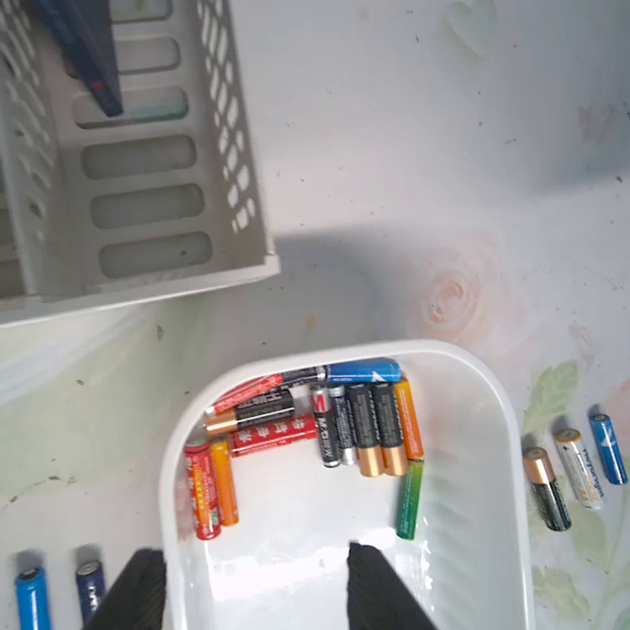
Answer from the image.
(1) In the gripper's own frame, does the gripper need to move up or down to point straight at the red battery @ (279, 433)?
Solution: down
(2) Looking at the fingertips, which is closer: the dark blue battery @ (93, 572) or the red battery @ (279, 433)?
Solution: red battery
